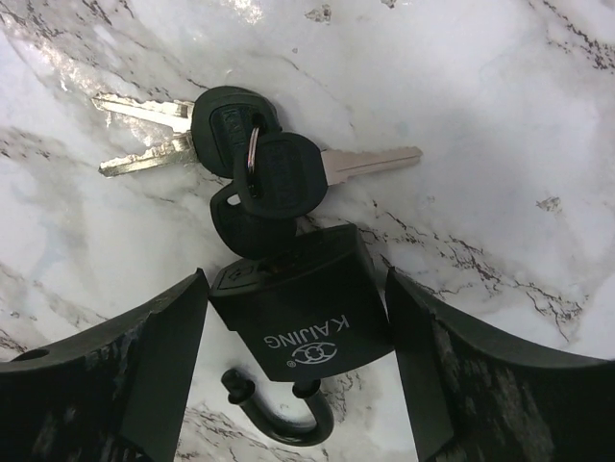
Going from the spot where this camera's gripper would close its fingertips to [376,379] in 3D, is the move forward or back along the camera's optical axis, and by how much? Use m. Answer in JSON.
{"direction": "forward", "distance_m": 0.025}

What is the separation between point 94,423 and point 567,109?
0.157 meters

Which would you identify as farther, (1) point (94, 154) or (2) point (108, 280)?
(2) point (108, 280)

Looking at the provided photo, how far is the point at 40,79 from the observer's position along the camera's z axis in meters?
0.127

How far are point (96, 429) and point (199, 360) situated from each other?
0.339 feet

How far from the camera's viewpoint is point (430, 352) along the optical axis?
9.6 cm

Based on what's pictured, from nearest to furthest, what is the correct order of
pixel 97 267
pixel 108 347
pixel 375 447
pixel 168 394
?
pixel 108 347 < pixel 168 394 < pixel 97 267 < pixel 375 447

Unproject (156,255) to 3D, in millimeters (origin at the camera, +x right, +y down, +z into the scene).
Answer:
(-63, 9, 153)

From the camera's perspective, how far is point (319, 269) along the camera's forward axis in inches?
4.75

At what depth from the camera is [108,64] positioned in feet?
0.407

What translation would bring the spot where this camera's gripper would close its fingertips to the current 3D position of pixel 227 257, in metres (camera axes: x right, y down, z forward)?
(-0.027, -0.010, 0.002)

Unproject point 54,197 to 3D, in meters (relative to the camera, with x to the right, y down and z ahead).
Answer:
(-0.099, -0.014, 0.145)

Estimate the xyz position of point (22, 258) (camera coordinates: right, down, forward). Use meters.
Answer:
(-0.121, 0.011, 0.157)

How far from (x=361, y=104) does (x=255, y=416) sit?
0.146 meters

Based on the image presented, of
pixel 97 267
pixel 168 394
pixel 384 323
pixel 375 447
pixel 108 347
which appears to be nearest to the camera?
pixel 108 347

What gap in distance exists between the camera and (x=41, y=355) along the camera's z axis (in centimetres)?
7.6

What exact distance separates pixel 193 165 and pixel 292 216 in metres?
0.044

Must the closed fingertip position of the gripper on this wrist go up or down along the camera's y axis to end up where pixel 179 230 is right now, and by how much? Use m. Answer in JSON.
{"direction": "up", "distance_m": 0.021}

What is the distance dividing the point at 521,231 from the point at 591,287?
0.132 feet

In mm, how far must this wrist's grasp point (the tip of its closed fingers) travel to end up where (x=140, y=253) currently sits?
64

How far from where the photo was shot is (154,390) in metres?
0.100

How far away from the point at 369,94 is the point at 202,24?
5.8 centimetres

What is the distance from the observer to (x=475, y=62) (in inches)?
4.66

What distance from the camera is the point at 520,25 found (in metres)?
0.113

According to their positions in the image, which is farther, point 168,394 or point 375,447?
point 375,447

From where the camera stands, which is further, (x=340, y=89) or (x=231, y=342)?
(x=231, y=342)

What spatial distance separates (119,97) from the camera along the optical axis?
12.8 centimetres
